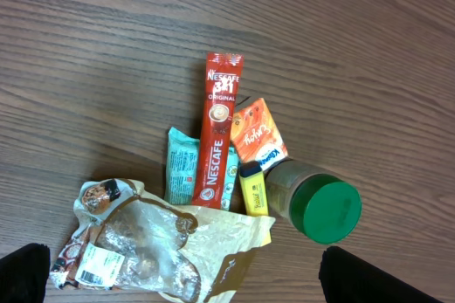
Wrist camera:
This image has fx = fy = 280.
- Would a 3 inches slot accommodate the snack bag at (257, 141) widthwise? Write 1 for yes and 0 for no.
- 1
- I'm trying to tell which is farther from the camera, the snack bag at (257, 141) or the red stick packet at (224, 64).
- The snack bag
